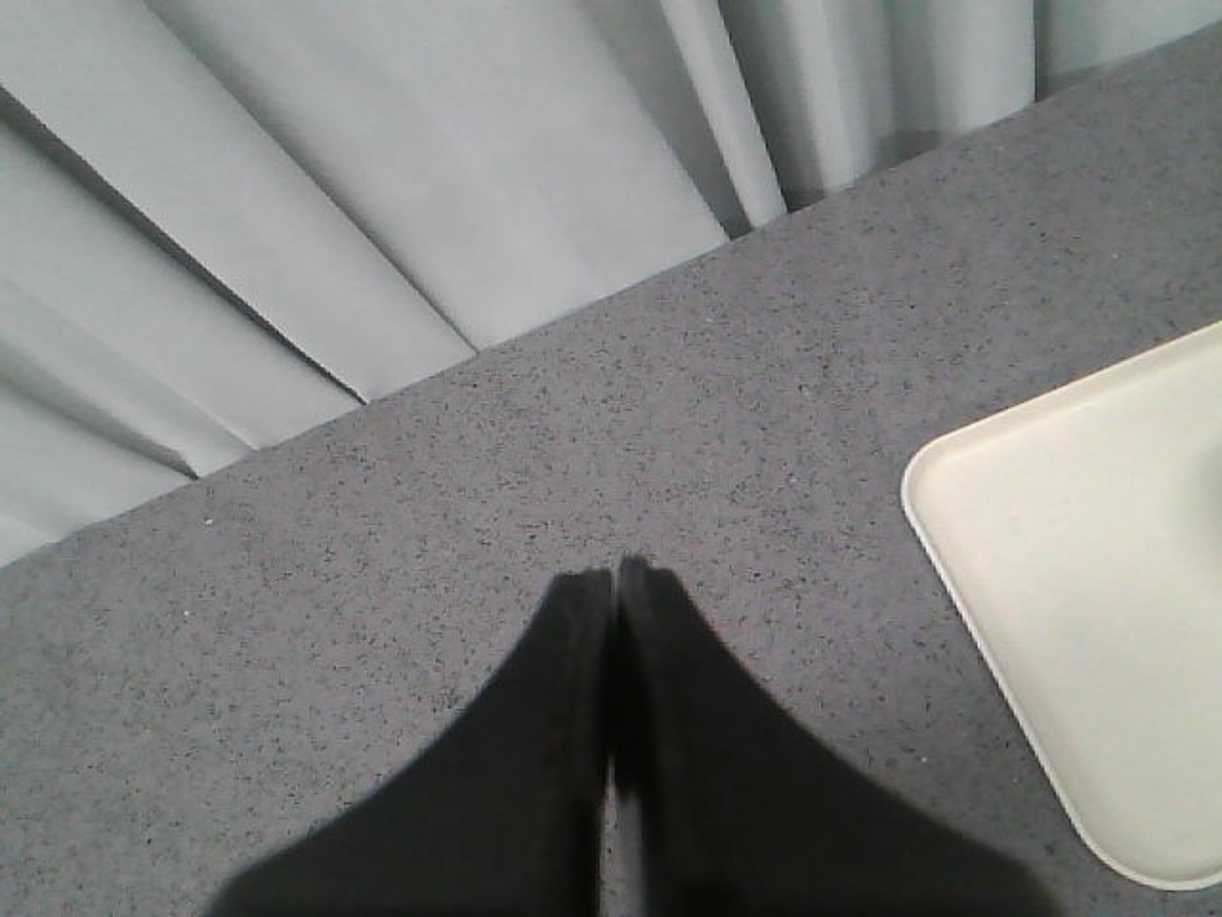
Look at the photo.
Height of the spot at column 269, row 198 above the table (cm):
18
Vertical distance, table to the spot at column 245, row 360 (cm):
8
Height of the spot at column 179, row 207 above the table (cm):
21
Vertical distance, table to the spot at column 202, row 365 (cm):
10
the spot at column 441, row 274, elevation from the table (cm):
7
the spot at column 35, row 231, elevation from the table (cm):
23
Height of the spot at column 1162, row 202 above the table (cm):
0
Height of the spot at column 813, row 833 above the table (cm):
38
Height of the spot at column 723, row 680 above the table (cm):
37
